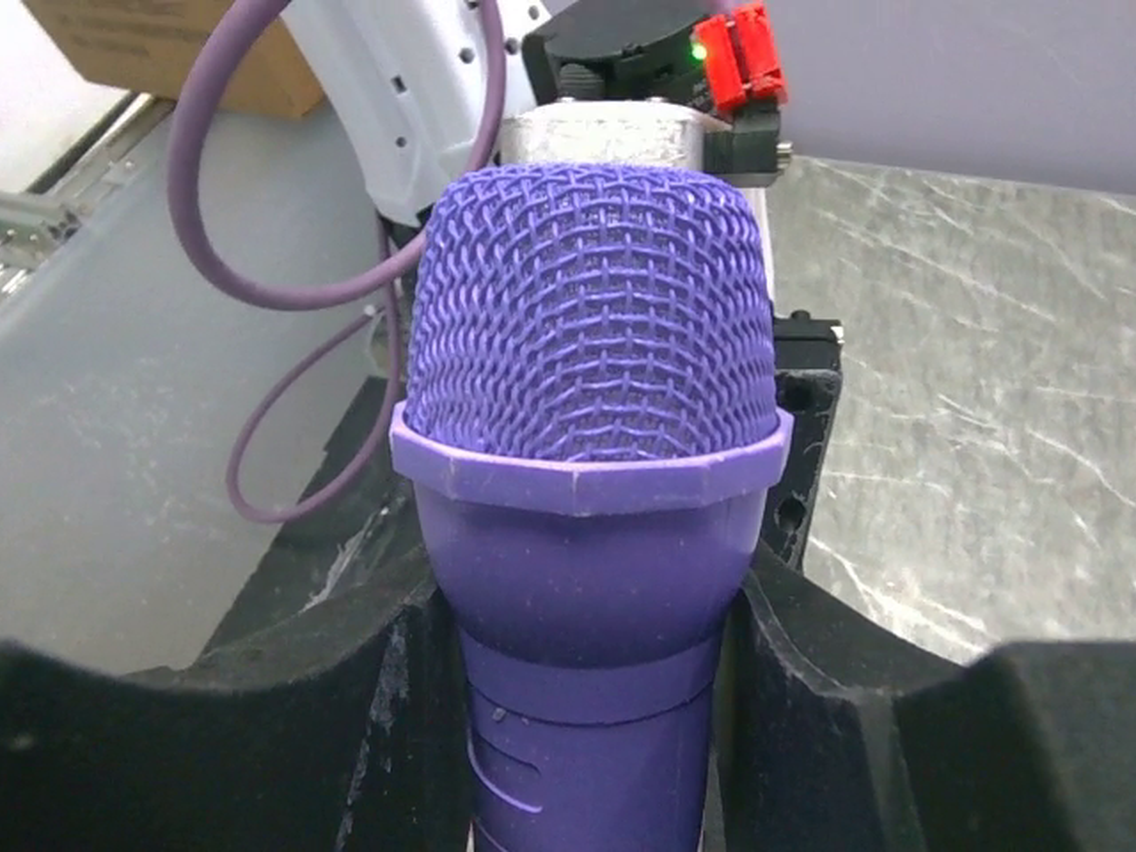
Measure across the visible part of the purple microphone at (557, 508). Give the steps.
True size ≈ 4.1 cm
Edges: (418, 508), (762, 508)
Apparent size = 762 - 418 = 344 px
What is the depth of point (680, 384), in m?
0.084
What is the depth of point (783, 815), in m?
0.072
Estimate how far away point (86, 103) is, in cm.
221.2
